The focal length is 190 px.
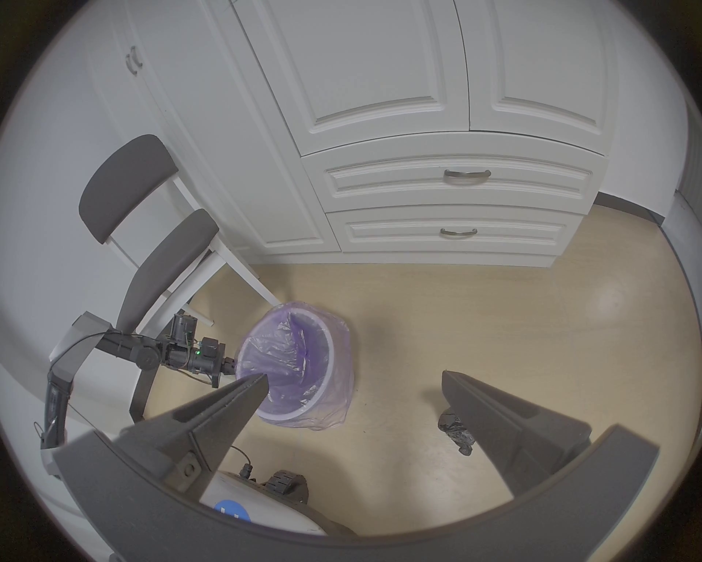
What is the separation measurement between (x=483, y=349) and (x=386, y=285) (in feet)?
1.23

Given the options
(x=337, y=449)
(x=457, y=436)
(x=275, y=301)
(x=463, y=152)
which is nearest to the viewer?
(x=457, y=436)

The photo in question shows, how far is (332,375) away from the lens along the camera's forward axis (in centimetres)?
30.8

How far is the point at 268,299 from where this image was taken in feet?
1.80

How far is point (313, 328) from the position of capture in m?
0.39

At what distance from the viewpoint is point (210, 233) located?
0.34 metres

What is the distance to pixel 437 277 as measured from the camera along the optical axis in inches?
24.77

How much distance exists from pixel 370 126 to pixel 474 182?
274 millimetres

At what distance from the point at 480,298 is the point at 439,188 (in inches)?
14.49

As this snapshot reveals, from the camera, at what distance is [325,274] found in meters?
0.78

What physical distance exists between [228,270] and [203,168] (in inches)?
26.29

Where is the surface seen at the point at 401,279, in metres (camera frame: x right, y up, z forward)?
(0.179, 0.008, 0.668)

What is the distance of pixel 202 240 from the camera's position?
33.5 centimetres

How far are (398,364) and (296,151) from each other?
633 mm

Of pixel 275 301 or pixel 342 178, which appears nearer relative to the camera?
pixel 342 178

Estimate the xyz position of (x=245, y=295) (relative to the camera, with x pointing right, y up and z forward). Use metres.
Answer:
(-0.510, -0.067, 0.843)

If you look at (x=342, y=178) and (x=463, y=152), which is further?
(x=342, y=178)

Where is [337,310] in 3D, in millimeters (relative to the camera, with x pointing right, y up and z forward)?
(-48, -102, 666)

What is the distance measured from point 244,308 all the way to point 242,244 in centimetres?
30.3

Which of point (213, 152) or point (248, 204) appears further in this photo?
point (248, 204)

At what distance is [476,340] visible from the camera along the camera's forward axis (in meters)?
0.47

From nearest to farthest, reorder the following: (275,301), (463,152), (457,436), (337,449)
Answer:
(457,436) < (463,152) < (337,449) < (275,301)

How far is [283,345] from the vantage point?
1.336 ft
